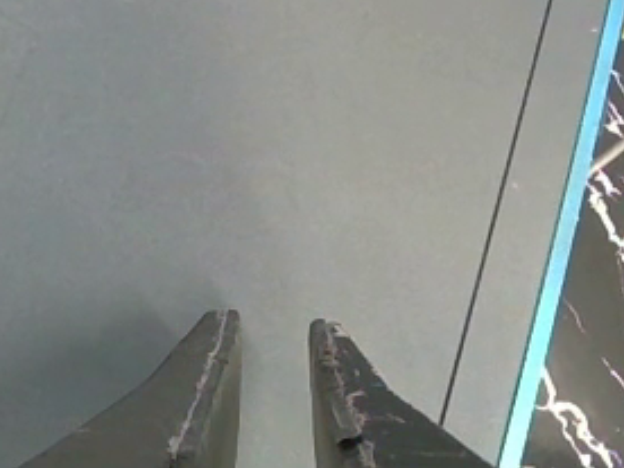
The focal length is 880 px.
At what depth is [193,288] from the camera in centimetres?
17.0

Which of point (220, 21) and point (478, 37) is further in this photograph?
point (478, 37)

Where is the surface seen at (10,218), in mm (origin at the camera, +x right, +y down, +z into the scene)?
(-55, -3, 158)

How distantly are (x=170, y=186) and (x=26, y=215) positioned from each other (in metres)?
0.028

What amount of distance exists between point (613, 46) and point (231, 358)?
140 millimetres

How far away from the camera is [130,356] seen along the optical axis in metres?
0.164

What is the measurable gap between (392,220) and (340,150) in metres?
0.018

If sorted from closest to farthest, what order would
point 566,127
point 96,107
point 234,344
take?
point 234,344 → point 96,107 → point 566,127

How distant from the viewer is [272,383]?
0.567ft

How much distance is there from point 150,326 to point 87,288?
0.014 m

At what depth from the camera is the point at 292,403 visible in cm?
17.4

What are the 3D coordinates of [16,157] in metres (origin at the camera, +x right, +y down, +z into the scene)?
(-0.054, -0.014, 0.160)

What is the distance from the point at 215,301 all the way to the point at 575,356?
1.515 ft

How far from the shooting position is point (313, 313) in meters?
0.178

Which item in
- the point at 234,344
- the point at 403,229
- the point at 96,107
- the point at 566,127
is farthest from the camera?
the point at 566,127

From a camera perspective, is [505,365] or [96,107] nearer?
[96,107]

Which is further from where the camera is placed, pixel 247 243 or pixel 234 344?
pixel 247 243

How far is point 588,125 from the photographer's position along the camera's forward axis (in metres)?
0.211

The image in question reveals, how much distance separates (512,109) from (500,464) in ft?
0.259

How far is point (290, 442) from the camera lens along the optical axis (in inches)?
6.78

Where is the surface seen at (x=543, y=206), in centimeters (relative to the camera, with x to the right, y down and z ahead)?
(5.3, -0.6, 20.2)

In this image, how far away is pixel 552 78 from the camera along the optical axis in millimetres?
208

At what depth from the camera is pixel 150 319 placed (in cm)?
16.6
